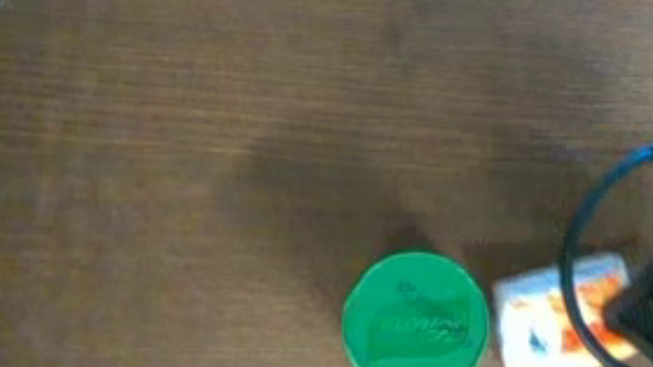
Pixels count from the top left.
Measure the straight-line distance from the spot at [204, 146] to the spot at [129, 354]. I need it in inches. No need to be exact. approx. 5 inches
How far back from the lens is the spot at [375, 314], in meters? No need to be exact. approx. 0.34 meters
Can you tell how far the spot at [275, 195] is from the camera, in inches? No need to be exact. approx. 17 inches
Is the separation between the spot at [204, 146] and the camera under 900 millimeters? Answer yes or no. yes
